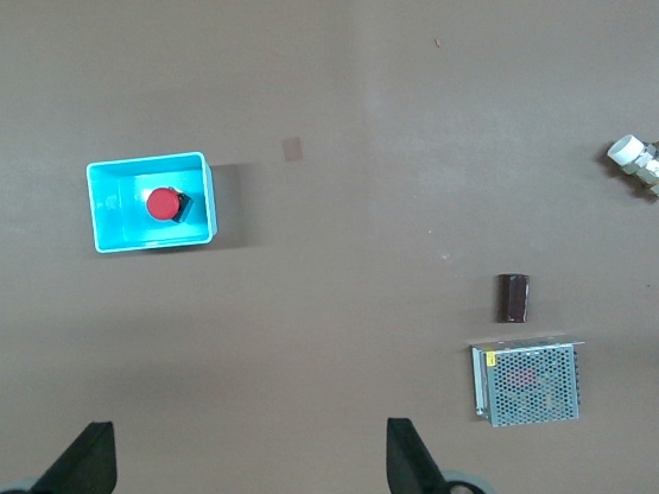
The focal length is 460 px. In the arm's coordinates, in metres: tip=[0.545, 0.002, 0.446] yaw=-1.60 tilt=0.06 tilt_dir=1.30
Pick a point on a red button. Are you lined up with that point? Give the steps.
Red button: pixel (164, 203)
Going straight down, the gripper lands at: (295, 278)
Offset right in the picture ≈ -0.148 m
Offset up in the picture ≈ 0.099 m
Picture right, in the arm's axes = (cos(yaw), sin(yaw)) = (cos(-1.60), sin(-1.60)) = (-0.029, -1.000)
Picture up, in the arm's axes = (-sin(yaw), cos(yaw)) = (1.000, -0.029)
Move = offset right × picture right + offset up × picture up = -0.148 × (-0.029, -1.000) + 0.099 × (1.000, -0.029) = (0.103, 0.145) m
New position = tip + move = (0.545, 0.002) + (0.103, 0.145) = (0.648, 0.147) m
Distance to move = √(0.103² + 0.145²) = 0.178 m
Lined up (within 0.02 m)? 0.178 ≥ 0.02, so no
